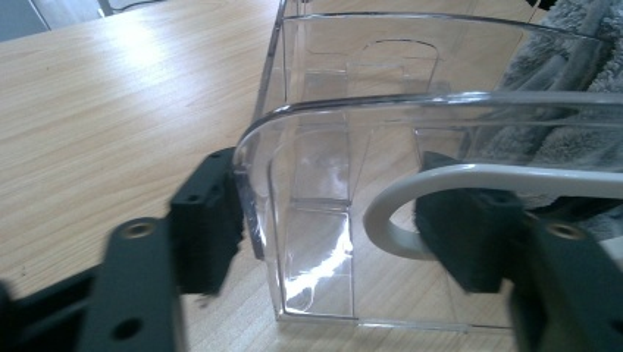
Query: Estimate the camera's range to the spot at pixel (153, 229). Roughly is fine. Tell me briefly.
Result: 7cm, roughly.
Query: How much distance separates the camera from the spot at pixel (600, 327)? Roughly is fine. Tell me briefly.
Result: It's about 5cm away.
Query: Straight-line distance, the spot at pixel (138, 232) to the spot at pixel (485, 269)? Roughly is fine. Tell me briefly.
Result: It comes to 8cm.
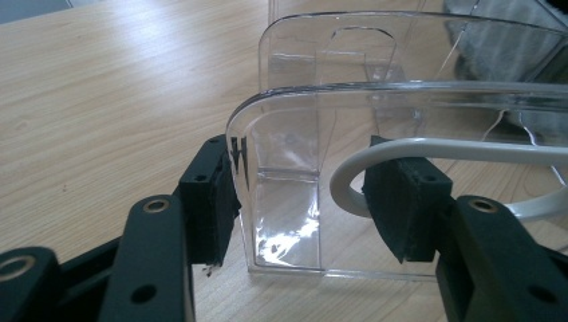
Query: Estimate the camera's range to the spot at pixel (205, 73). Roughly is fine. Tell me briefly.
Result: 30cm, roughly.
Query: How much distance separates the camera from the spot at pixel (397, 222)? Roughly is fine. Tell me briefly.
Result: It's about 9cm away.
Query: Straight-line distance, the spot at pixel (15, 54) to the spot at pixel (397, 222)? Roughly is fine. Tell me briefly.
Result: It comes to 42cm.
